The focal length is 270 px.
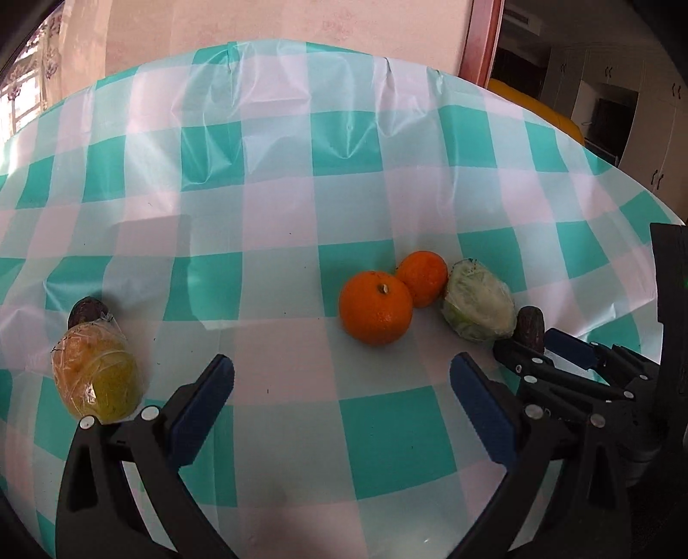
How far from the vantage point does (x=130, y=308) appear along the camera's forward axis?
14.4 centimetres

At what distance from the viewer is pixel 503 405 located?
0.218 feet

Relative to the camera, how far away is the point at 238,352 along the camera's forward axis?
145 millimetres

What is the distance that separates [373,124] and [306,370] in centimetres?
19.3

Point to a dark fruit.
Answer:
[87,310]

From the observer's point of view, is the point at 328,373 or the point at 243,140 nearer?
the point at 328,373

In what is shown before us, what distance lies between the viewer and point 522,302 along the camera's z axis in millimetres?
185

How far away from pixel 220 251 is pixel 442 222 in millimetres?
174

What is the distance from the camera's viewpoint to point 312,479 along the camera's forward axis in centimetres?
10.1

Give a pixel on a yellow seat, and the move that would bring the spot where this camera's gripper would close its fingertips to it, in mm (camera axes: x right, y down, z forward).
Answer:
(537,107), offset (908, -851, 648)

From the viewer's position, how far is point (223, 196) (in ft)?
0.624

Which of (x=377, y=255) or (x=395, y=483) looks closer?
(x=395, y=483)

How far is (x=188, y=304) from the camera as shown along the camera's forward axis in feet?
0.527

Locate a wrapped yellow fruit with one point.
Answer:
(97, 379)

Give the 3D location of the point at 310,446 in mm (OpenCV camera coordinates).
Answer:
(-16, 82, 113)

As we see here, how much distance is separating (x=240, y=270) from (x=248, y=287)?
0.62 inches

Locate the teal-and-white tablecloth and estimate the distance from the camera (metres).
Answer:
(300, 193), 0.197 metres

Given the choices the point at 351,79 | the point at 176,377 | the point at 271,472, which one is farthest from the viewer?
the point at 351,79

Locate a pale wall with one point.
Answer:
(257,26)

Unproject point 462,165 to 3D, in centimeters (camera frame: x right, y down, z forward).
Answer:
(10.1, -9.8, 19.2)

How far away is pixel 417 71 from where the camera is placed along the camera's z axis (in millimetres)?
172

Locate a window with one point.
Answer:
(30, 86)

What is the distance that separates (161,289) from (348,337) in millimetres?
138
